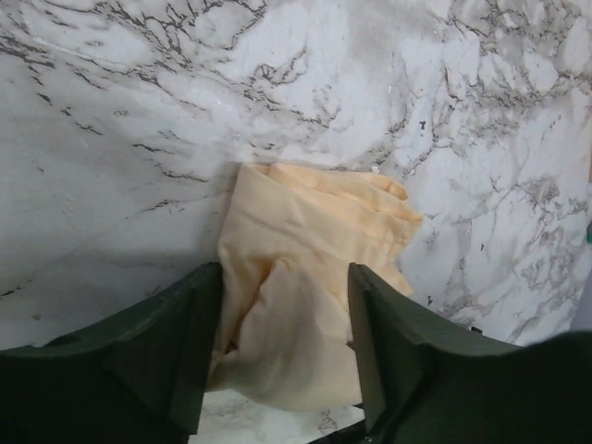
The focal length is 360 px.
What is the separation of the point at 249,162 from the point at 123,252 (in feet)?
0.195

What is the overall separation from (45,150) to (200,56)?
0.192ft

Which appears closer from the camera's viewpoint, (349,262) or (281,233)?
(281,233)

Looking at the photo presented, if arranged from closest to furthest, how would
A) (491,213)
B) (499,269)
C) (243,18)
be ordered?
(243,18) < (491,213) < (499,269)

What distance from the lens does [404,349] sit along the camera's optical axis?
8.2 centimetres

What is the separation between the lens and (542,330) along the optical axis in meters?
0.527

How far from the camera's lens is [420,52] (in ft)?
0.650

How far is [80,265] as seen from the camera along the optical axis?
121mm

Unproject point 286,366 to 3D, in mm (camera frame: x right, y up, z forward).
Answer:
(-5, -54, 140)

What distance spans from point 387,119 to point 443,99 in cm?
5.4

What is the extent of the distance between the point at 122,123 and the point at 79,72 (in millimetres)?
18

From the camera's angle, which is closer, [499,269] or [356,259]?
[356,259]

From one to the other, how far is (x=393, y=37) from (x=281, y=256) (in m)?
0.125

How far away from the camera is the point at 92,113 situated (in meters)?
0.112

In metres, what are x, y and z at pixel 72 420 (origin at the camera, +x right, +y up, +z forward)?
(-0.039, -0.033, 0.061)

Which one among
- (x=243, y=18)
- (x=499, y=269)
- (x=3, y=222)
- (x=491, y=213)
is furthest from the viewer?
(x=499, y=269)

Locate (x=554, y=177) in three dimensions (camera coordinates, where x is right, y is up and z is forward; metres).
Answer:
(0.273, 0.053, 0.383)

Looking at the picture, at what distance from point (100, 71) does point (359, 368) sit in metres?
0.135

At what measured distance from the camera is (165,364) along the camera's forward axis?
99 mm

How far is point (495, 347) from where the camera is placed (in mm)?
67

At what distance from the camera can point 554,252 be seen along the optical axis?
458 mm

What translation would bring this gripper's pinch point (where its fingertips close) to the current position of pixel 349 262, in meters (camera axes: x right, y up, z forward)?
(0.031, 0.002, 0.025)

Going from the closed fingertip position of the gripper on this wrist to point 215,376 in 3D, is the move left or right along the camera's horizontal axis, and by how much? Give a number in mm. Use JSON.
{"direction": "left", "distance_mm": 25}

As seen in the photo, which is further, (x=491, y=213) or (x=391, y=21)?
(x=491, y=213)

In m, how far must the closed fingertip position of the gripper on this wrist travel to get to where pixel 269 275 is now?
0.006

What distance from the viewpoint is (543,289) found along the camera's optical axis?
46.9 centimetres

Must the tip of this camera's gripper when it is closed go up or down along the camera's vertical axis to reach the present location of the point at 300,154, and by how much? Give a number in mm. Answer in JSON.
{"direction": "up", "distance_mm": 52}
